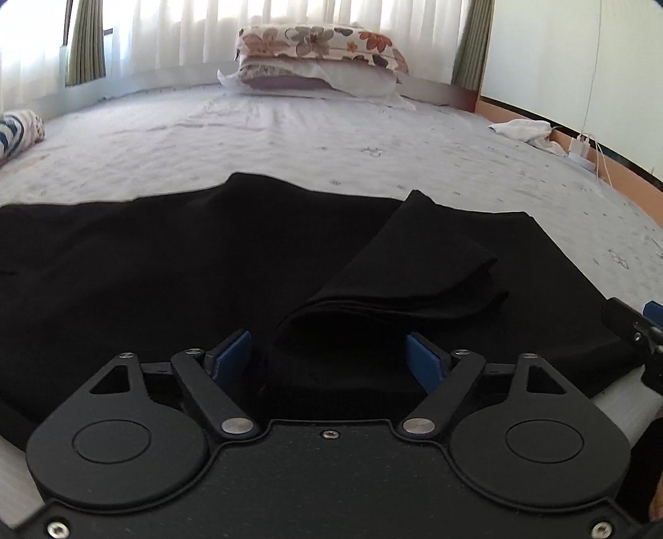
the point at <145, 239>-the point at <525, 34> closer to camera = The point at <145, 239>.
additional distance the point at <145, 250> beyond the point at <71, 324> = 6.4 centimeters.
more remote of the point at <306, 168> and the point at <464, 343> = The point at <306, 168>.
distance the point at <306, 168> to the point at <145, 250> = 25.4 centimeters.
